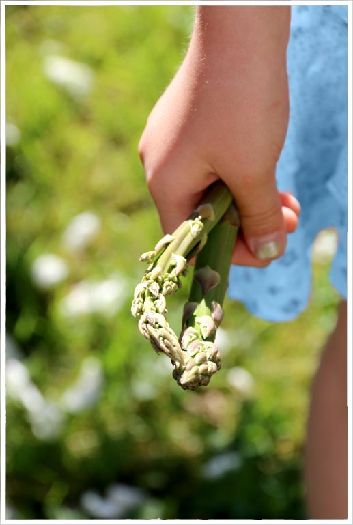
Tell me how wide the bunch of asparagus is.
Options: 2.0 cm | 3.8 cm
3.8 cm
